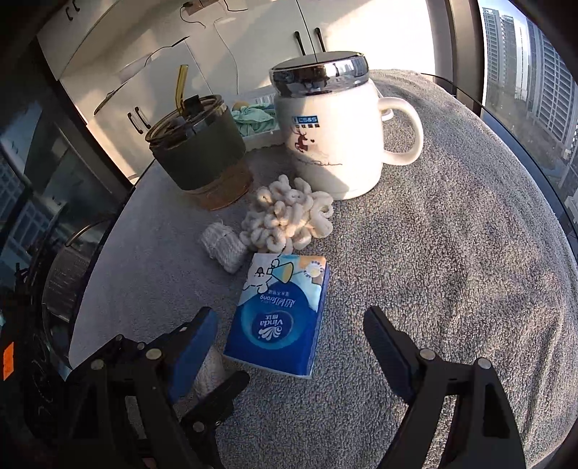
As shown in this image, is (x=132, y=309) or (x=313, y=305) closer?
(x=313, y=305)

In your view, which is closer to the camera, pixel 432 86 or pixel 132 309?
pixel 132 309

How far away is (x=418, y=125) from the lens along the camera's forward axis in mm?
128

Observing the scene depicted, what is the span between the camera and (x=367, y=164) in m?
0.16

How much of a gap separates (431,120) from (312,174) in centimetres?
22.9

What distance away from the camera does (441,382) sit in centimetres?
5.2

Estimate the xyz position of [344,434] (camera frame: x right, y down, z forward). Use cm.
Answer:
(3.3, 11.0, 9.5)

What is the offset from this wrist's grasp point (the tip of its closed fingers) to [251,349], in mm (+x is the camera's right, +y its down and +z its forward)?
(-23, 21, -12)

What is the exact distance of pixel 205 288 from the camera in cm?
18.3

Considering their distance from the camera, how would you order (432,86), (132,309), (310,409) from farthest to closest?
(432,86) → (132,309) → (310,409)

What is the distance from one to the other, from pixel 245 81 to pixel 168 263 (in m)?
0.69

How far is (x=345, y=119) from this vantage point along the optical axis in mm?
129

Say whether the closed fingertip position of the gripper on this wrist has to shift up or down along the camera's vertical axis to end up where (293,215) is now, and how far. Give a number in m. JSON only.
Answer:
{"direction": "up", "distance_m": 0.061}

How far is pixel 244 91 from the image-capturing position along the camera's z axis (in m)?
0.61

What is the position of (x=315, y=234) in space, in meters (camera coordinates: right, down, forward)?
(0.020, -0.012, 0.168)

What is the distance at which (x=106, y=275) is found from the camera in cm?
25.1

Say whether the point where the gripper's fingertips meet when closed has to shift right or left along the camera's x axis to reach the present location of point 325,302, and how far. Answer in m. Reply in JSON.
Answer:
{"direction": "right", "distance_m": 0.023}

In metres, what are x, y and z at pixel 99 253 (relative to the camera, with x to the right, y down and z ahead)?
(-0.357, 0.005, 0.302)

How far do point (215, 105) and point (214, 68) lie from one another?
2.090 feet

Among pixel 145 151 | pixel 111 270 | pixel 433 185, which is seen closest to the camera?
pixel 433 185

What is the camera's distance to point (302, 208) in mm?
153

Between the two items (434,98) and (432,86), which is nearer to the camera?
(434,98)

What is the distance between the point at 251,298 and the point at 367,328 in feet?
0.23

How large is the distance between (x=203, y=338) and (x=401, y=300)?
121 mm

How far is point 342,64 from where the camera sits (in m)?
0.10

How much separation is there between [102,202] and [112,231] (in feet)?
3.19

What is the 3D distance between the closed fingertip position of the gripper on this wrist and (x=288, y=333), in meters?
0.02
